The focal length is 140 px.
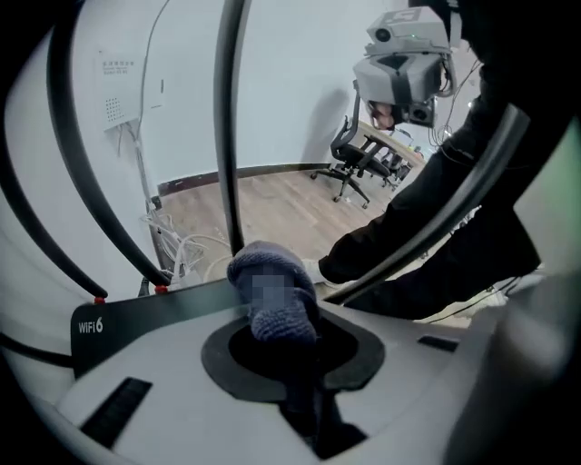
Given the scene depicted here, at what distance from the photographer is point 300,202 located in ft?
3.436

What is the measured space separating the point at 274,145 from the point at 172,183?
82.1cm

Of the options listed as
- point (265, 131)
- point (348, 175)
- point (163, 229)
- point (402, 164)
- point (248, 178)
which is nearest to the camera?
point (163, 229)

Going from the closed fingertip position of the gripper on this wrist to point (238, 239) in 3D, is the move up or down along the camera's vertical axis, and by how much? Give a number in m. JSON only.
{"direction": "up", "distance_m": 0.048}

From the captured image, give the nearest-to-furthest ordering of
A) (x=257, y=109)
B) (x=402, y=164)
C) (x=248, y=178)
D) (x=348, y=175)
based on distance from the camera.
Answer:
(x=257, y=109) → (x=248, y=178) → (x=348, y=175) → (x=402, y=164)

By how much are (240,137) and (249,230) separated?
650 mm

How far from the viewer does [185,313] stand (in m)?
0.099

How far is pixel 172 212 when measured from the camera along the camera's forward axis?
0.624 m

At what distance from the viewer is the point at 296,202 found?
3.412 ft

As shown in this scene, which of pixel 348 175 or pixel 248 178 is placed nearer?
pixel 248 178

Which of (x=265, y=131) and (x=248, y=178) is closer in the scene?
(x=265, y=131)

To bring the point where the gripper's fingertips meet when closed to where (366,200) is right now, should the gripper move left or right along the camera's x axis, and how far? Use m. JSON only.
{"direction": "right", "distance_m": 0.841}

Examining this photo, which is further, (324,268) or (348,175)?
(348,175)

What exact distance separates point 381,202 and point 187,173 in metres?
2.229

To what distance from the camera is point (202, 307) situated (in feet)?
0.336

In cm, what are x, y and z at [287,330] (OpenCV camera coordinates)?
(-0.2, 5.1, 6.2)

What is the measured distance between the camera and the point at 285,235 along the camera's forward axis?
0.791 meters

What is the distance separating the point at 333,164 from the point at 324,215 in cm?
117.9

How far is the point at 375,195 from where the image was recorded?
5.959ft

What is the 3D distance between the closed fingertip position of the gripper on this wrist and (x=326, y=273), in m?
0.515

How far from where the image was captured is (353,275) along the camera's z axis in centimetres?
51.8

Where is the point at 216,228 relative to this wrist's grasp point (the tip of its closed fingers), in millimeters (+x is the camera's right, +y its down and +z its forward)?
(-396, -73, 555)

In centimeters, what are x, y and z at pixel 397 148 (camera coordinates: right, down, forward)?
(98.8, -77.9, 96.7)

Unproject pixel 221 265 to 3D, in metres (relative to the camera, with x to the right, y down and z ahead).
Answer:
(-0.306, 0.148, 0.556)

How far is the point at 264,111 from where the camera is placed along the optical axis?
0.766 m

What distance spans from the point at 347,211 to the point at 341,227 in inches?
10.93
